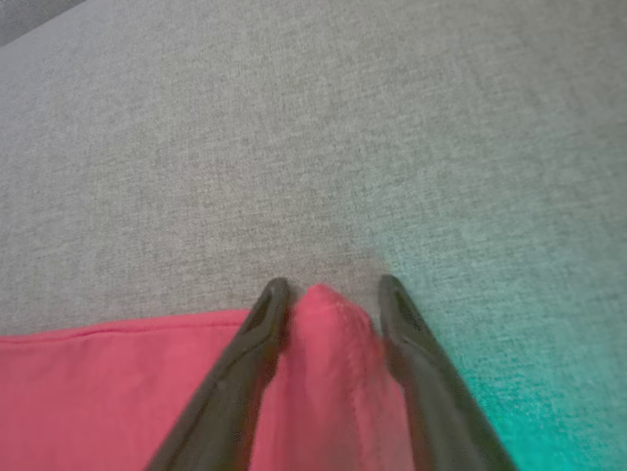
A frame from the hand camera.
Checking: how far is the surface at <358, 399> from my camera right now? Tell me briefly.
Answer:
Roughly 0.09 m.
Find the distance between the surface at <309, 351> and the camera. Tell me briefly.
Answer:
I'd say 0.09 m.
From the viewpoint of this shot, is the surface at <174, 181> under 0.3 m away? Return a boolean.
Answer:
True
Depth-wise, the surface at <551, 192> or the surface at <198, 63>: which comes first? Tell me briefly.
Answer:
The closer one is the surface at <551, 192>.
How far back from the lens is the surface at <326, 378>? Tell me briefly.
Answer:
Somewhere near 0.09 m.
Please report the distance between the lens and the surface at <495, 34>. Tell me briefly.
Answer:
Estimated at 0.11 m.
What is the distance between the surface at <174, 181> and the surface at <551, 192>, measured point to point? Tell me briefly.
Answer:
Looks like 0.13 m.
